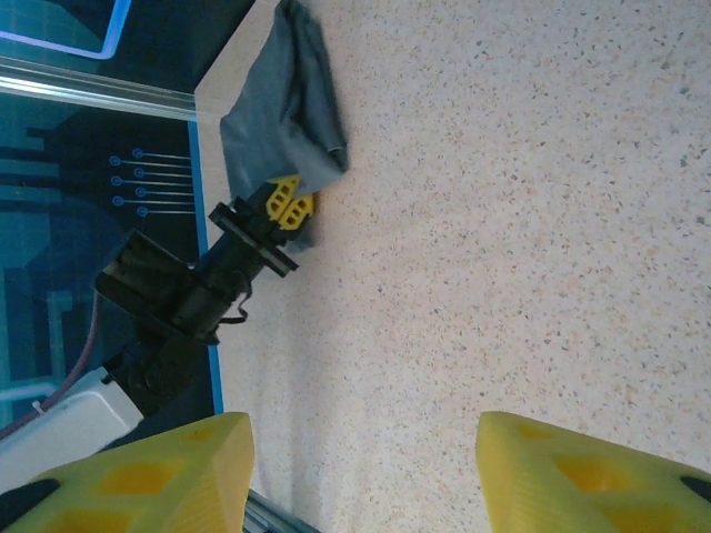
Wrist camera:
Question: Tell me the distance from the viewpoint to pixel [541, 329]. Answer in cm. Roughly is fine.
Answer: Its depth is about 29cm.

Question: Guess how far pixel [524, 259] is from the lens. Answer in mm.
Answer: I'd say 295mm.

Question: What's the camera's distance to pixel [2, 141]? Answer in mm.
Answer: Close to 685mm.

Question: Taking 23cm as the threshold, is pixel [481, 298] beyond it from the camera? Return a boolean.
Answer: True

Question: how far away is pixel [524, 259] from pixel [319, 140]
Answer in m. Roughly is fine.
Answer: Somewhere around 0.25m.

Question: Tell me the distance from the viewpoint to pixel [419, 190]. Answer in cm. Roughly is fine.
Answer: Looks like 37cm.

